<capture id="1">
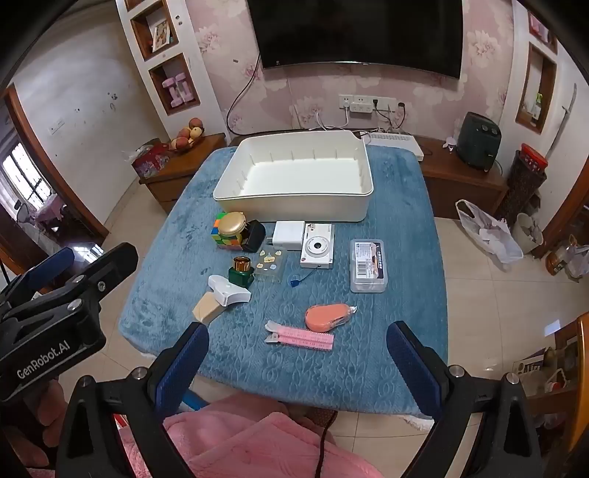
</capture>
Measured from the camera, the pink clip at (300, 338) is 32.1 cm away.
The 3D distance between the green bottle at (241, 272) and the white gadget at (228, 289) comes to 3.6 cm.
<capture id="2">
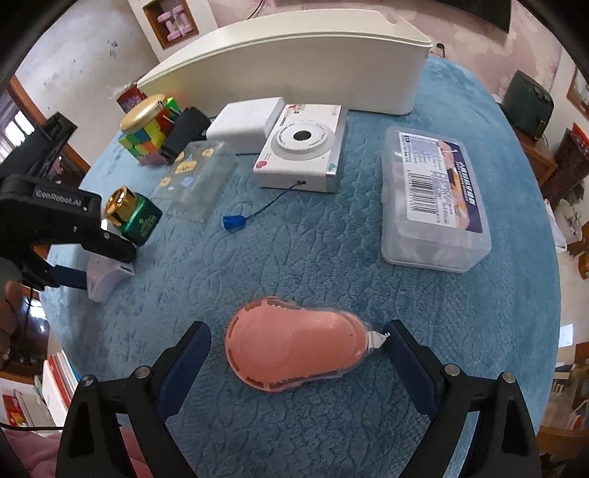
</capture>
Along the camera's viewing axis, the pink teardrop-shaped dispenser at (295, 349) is 9.4 cm out.
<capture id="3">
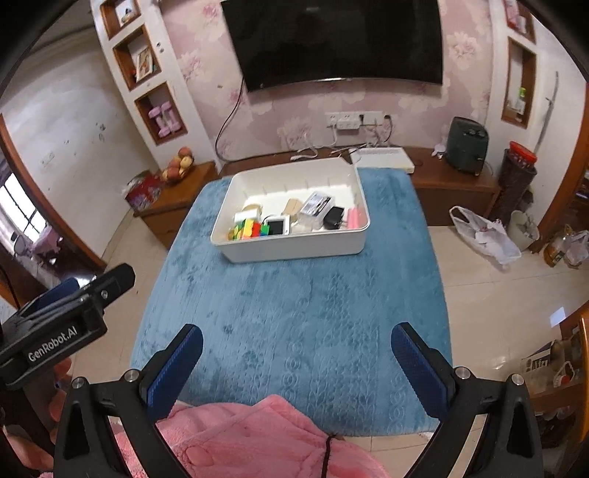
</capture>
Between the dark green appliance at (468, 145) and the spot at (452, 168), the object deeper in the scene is the spot at (452, 168).
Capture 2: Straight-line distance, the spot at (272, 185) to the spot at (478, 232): 12.9 cm.
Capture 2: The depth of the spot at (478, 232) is 8.6 cm.
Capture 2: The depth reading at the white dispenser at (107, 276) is 13.4 cm.
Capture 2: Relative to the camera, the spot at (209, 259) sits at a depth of 14.0 cm.
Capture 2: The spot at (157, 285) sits 14.0 cm from the camera.
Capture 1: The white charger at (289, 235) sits 41.1 cm from the camera.
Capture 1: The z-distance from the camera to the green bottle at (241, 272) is 38.0 cm.
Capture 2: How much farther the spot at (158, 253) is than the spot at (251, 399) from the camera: 4.5 cm.
